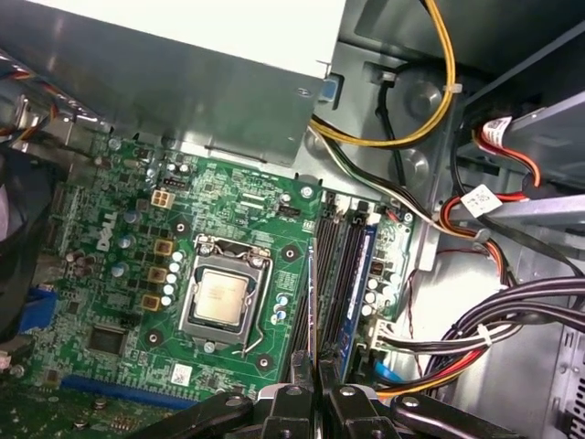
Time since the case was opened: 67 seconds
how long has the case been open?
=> The case has been open for 67 seconds.
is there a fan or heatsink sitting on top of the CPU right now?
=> No, the CPU is exposed
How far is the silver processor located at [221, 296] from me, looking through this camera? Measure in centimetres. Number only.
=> 23.7
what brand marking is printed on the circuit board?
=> DELL, in white letters
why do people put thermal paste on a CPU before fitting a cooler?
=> It fills tiny air gaps so heat moves from the CPU to the cooler more easily.
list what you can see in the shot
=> An open computer case with a green motherboard, a CPU in its socket, memory slots, bundled cables, metal panels and a black gripper.
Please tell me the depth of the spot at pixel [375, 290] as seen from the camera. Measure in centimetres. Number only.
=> 24.6
